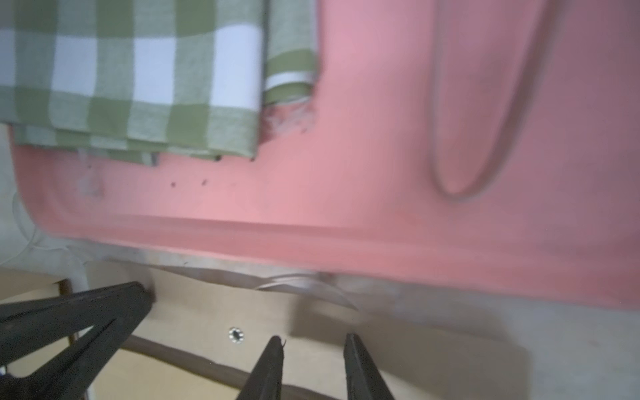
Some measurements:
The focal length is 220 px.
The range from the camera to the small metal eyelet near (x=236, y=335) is 11.2 cm.
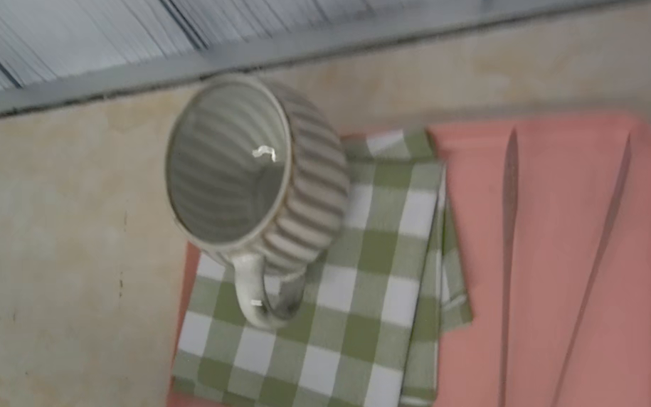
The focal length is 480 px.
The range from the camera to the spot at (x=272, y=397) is 29.4 cm.
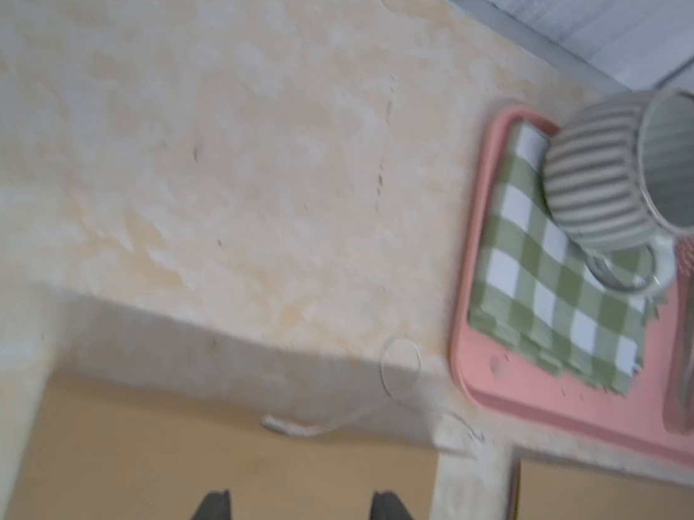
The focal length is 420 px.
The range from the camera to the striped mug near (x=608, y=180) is 31.4 cm.
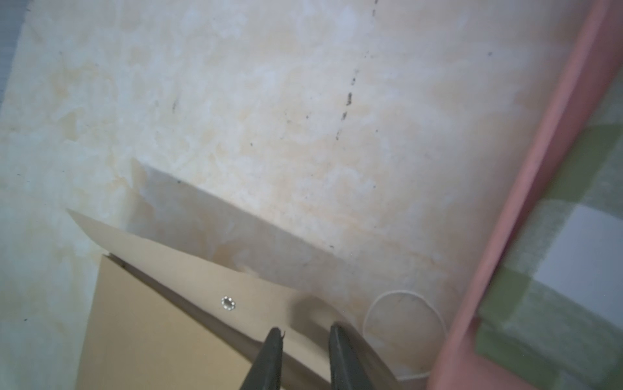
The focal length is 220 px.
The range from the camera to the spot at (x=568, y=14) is 8.1 cm.
